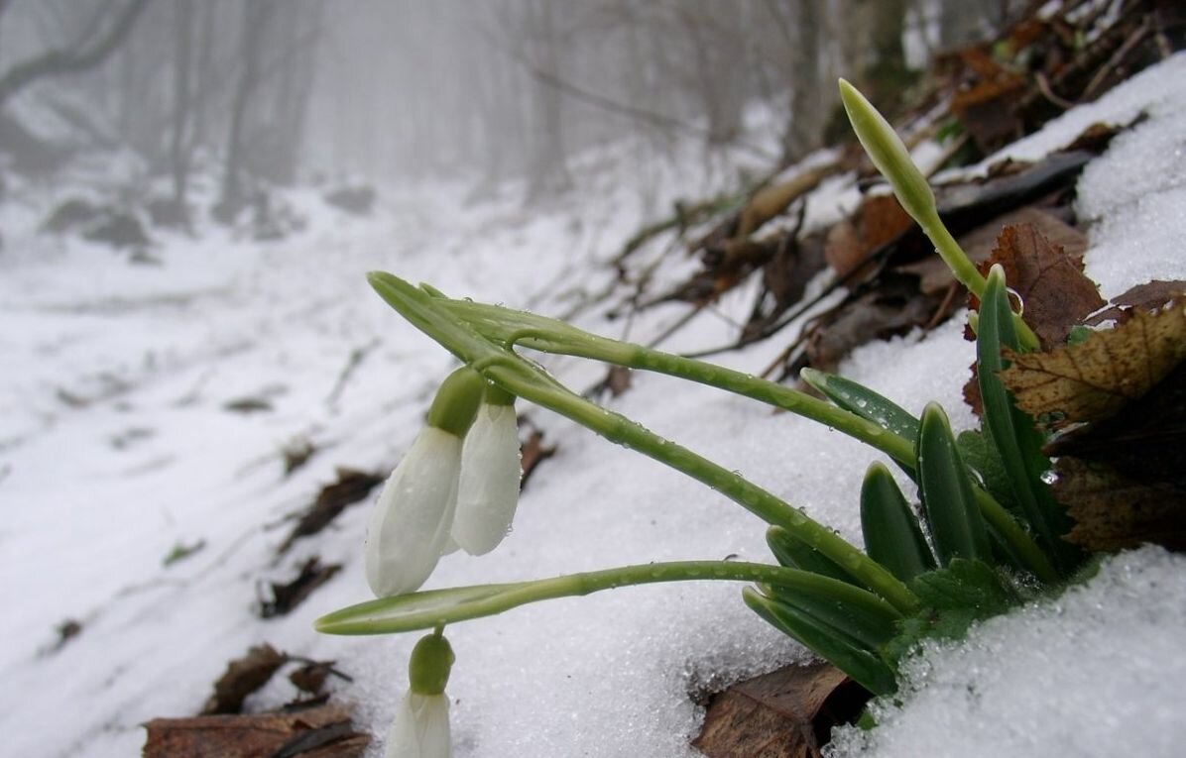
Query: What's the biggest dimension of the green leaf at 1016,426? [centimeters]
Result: around 4.4 centimeters
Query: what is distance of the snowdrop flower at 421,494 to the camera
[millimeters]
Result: around 126 millimeters
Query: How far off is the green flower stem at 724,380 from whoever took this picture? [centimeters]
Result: around 12.8 centimeters
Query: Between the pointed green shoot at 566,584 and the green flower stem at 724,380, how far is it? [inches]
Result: around 1.3 inches
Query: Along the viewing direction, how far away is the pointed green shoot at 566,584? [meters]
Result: around 0.122 meters
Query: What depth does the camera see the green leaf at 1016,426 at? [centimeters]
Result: around 13.9 centimeters
